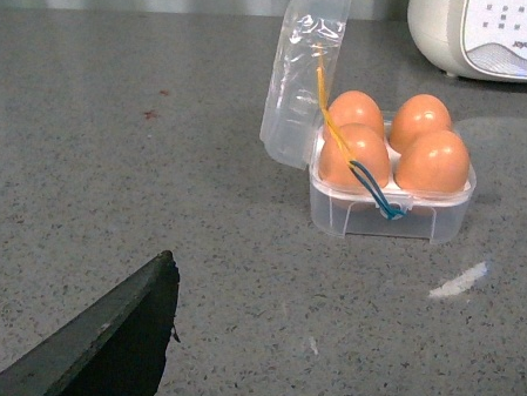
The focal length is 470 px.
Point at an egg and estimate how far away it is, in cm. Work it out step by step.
Position in the image: (423, 115)
Edges: (390, 133), (444, 107)
Apparent size = √((444 - 390)² + (133 - 107)²) = 60 px
Actual size ≈ 3.9 cm
Distance from the camera = focal length × actual size / apparent size = 470 × 3.9 / 60 = 30.6 cm
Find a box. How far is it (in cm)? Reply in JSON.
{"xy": [312, 28], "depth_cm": 21.5}
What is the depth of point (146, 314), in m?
0.08
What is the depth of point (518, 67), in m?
0.46
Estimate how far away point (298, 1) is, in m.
0.22
